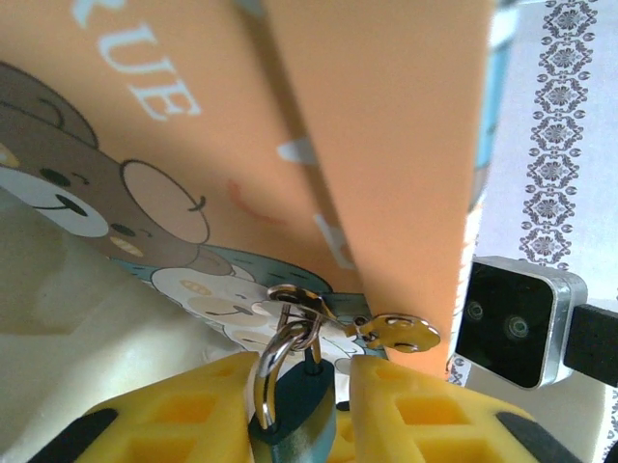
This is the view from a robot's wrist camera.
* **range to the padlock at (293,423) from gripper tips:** 0.02 m
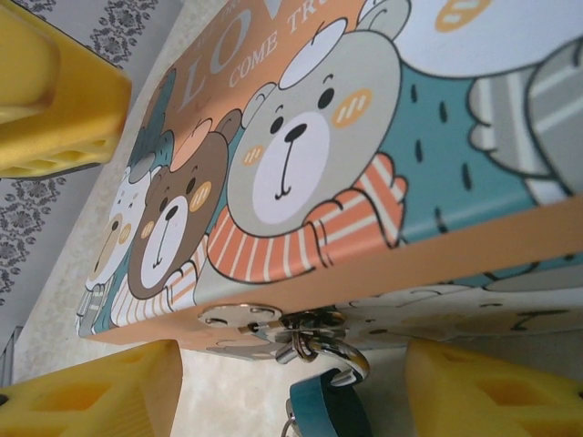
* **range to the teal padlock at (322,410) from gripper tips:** 0.02 m
